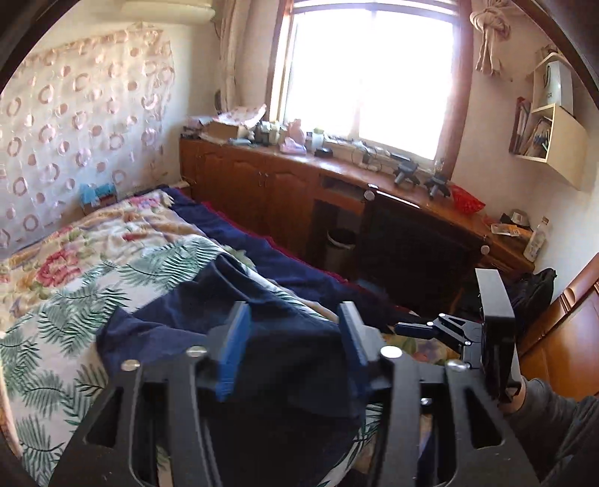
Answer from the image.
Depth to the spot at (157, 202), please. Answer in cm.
109.9
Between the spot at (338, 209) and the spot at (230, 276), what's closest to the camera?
spot at (230, 276)
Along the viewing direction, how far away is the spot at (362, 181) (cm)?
109.2
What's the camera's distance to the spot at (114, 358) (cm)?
17.5
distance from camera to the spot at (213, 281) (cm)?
31.0
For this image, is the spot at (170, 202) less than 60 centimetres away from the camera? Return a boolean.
False
